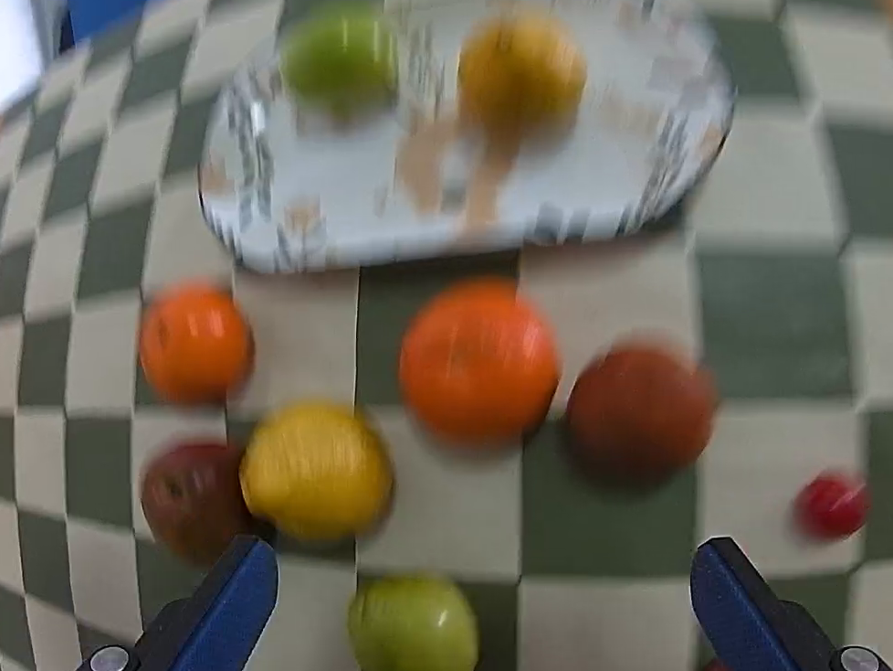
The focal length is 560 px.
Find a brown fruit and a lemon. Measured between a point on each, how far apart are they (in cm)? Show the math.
Brown fruit: pixel (638, 411), depth ≈ 19.2 cm
Lemon: pixel (314, 469), depth ≈ 21.0 cm
Gap in the image plane ≈ 12.2 cm
Depth gap = 21.0 − 19.2 = 1.8 cm
Total distance = √(gap in the image plane² + depth gap²) = √(12.2² + 1.8²) = 12.3 cm
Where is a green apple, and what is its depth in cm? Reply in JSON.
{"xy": [340, 56], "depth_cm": 23.3}
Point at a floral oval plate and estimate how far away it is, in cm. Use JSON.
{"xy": [578, 205], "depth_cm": 23.9}
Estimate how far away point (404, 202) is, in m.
0.27
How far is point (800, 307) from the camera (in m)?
0.23
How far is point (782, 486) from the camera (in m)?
0.22
